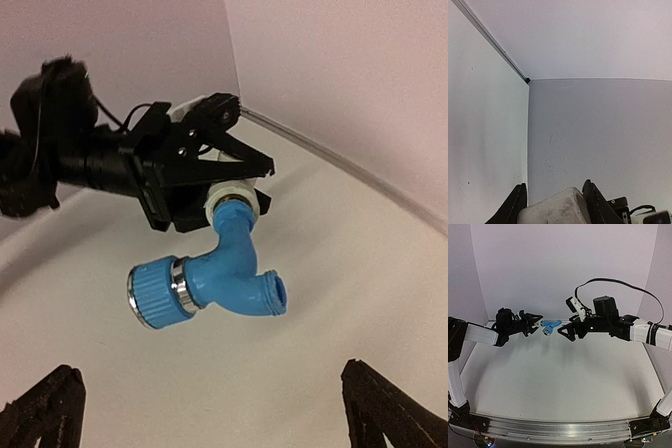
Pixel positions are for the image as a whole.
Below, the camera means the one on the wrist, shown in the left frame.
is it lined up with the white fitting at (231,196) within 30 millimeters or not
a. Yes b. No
a
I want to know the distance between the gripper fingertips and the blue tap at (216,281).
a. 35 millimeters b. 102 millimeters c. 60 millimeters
c
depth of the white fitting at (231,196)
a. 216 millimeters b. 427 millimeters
a
